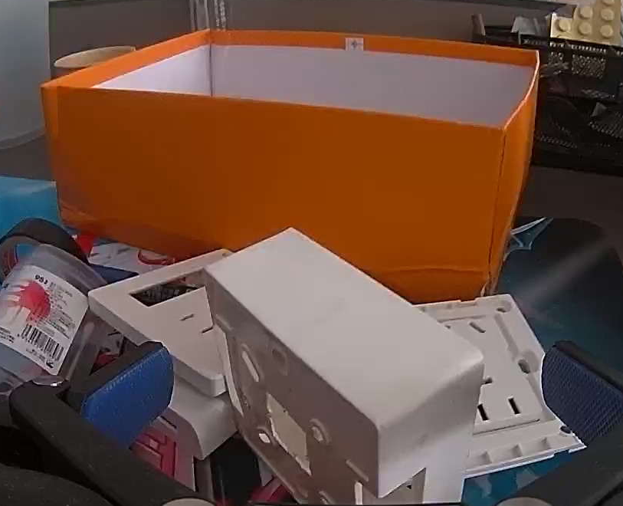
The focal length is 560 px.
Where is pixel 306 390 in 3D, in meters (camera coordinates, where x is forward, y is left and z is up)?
(0.129, 0.001, -0.032)

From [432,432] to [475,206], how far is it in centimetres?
14.2

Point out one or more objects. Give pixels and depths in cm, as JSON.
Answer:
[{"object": "white junction box", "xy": [345, 361], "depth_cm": 12.3}]

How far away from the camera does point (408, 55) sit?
1.333 ft

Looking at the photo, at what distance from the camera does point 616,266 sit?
1.020 ft

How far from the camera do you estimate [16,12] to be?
1.579 feet

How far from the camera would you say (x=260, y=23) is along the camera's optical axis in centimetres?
58.5

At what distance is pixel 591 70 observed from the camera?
1.328 ft

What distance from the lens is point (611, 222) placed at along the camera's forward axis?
1.199 feet

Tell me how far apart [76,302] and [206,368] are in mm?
76

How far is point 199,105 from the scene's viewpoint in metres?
0.27

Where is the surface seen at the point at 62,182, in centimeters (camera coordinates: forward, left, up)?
(35.3, 16.6, 4.4)

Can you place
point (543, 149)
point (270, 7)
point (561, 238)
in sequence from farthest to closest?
point (270, 7) → point (543, 149) → point (561, 238)

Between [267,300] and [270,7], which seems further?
[270,7]

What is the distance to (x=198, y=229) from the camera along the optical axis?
0.31 metres

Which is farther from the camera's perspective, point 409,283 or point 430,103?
point 430,103

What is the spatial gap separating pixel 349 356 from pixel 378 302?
0.02 metres

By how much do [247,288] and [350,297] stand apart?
27 millimetres
